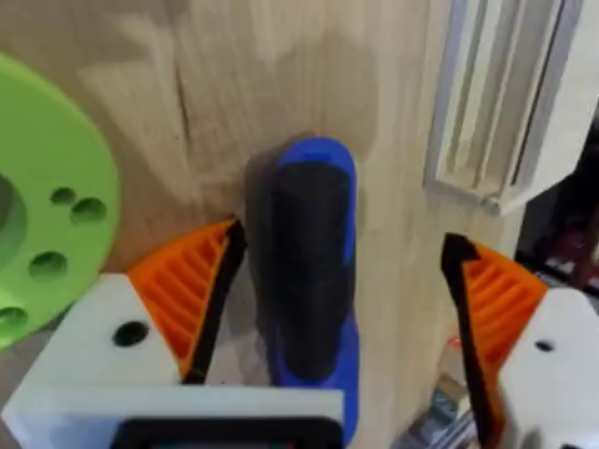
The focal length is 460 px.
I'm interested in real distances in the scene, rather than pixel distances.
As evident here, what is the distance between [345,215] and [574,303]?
86 mm

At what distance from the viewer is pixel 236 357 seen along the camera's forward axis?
23.8cm

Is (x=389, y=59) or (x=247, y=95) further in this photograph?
(x=389, y=59)

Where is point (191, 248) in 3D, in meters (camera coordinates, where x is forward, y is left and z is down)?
(0.181, 0.041, 0.009)

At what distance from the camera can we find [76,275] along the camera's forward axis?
15.7 centimetres

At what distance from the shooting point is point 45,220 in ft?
0.42

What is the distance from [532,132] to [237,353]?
204 millimetres

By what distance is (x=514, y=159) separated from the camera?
261 mm

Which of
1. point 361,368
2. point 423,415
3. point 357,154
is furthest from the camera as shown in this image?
point 423,415

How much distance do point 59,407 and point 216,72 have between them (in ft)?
0.38

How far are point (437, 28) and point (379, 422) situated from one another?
31.5 cm

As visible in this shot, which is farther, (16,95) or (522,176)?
(522,176)

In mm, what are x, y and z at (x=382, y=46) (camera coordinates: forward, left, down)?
(215, -40, -85)

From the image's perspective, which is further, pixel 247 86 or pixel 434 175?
pixel 434 175

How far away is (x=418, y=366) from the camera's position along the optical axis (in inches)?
15.69

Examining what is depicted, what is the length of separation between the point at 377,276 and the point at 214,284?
15.0cm

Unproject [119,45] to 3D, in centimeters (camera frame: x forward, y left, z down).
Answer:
(14.4, 5.5, -5.5)

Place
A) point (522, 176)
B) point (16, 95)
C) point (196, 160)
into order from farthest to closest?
point (522, 176) → point (196, 160) → point (16, 95)

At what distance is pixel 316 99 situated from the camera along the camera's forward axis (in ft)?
0.66

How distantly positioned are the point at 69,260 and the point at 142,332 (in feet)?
0.11

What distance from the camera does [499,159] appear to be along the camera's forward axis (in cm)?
26.9

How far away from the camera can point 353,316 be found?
221mm

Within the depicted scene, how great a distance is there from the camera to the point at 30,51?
5.14 inches
